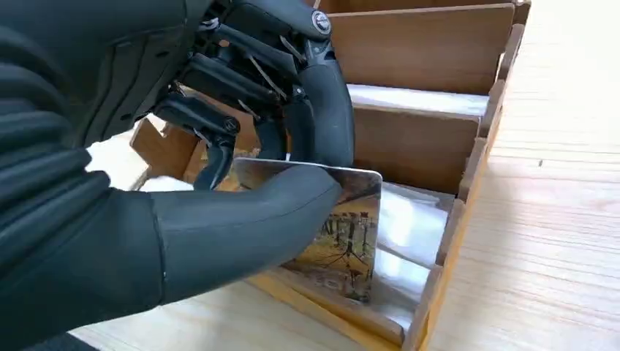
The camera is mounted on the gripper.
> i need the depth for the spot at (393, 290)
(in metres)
Depth: 0.183 m.
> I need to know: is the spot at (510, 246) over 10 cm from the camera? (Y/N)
Y
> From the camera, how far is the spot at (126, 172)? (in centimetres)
It's 32.6 cm away.
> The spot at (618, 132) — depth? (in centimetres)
It's about 21.5 cm away.
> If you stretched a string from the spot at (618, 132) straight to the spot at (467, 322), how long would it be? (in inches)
That's roughly 6.9 in.
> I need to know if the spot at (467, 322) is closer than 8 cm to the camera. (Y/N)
N
